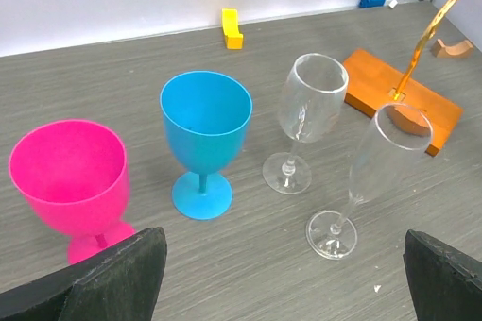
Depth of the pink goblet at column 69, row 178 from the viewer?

Roughly 379 millimeters from the viewpoint.

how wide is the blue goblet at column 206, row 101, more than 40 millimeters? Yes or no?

yes

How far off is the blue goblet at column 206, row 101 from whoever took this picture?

It's 426 millimeters away.

